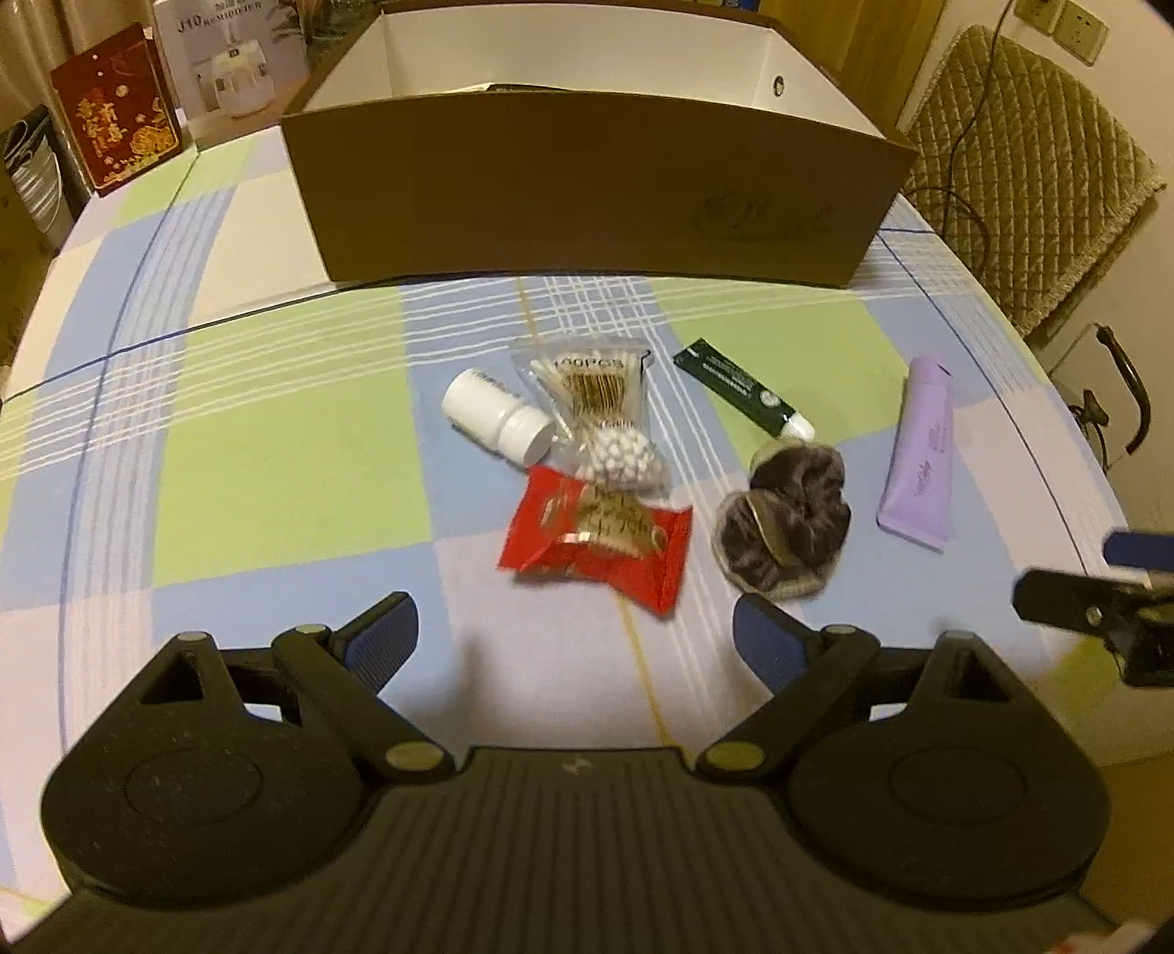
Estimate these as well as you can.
<question>Is the white bottle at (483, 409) located up or down from the brown box at (687, 144), as seen in the picture? Return JSON.</question>
<answer>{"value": "down"}</answer>
<question>If the brown box at (687, 144) stays put, which way does the white bottle go to reach it, right or left? Return JSON.</question>
<answer>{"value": "right"}</answer>
<question>What vertical direction in the picture is the red snack packet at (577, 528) from the brown box at (687, 144), up or down? Return JSON.</question>
<answer>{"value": "down"}</answer>
